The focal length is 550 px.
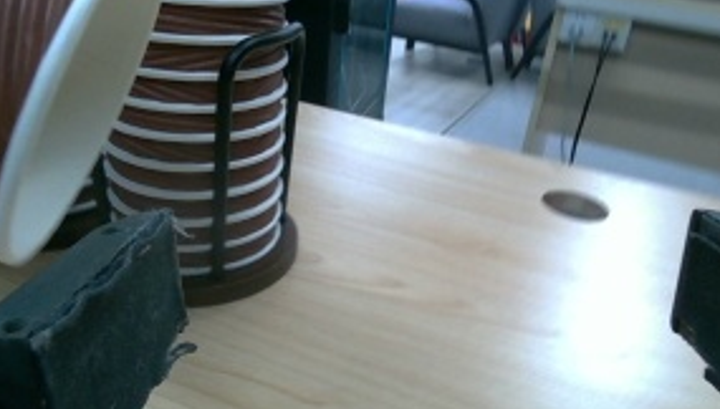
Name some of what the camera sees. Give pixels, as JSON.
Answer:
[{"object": "black wire holder", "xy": [223, 137]}]

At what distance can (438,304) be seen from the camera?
0.937 feet

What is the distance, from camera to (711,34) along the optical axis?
4.383 feet

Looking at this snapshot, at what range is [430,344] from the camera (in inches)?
10.14

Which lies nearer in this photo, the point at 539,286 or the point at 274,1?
the point at 274,1

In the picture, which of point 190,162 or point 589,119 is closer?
point 190,162

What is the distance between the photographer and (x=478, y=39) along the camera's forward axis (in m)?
3.383

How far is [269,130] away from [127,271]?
0.188m

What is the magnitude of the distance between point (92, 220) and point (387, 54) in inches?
81.49

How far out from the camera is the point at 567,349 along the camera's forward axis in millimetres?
262

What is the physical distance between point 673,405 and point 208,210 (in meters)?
0.224

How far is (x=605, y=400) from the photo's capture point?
0.766ft

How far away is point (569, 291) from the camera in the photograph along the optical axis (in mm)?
305

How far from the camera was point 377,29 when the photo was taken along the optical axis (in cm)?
207.6

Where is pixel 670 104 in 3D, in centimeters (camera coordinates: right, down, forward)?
(83.4, -26.8, 143.2)

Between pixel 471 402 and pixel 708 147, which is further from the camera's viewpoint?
pixel 708 147

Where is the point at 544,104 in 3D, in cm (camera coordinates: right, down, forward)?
(53.6, -29.0, 156.9)

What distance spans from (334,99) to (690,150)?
1.055 m
